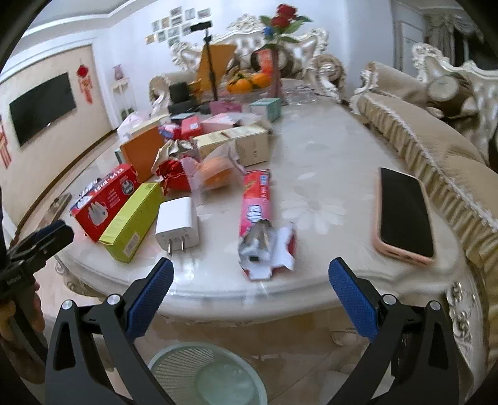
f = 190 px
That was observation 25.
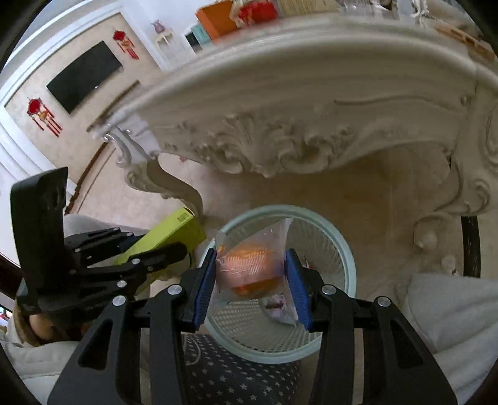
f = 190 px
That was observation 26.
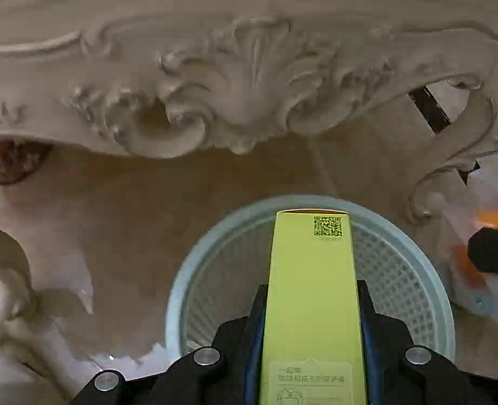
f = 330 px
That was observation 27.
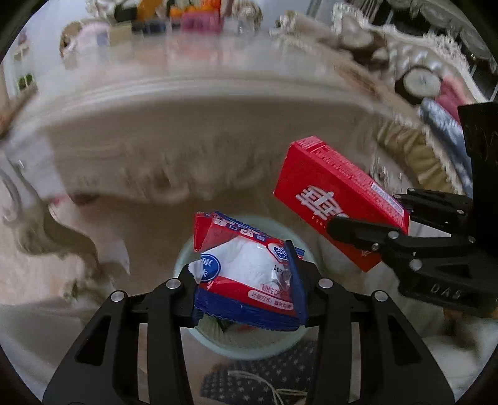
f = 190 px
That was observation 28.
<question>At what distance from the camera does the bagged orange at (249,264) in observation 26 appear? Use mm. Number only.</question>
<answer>113</answer>
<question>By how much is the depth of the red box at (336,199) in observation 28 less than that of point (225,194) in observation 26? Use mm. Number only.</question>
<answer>582</answer>
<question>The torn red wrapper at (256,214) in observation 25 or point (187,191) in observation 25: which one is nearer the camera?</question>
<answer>torn red wrapper at (256,214) in observation 25</answer>
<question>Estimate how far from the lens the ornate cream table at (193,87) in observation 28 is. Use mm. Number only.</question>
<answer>134</answer>
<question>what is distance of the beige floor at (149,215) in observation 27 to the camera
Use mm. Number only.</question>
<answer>543</answer>
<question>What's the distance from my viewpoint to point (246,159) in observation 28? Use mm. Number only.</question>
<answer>282</answer>
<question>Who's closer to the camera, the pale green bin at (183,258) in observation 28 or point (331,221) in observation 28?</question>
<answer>point (331,221) in observation 28</answer>
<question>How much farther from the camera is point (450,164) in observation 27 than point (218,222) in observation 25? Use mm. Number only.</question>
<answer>241</answer>
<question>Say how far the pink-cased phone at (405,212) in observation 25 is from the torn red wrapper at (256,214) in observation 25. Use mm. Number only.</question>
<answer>159</answer>
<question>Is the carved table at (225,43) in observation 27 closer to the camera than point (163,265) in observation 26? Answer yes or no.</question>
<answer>no</answer>
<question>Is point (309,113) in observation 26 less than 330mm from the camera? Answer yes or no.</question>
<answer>yes</answer>
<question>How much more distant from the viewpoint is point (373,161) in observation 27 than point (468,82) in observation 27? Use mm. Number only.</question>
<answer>344</answer>
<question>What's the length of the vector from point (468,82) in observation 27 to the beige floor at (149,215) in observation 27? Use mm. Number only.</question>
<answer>507</answer>
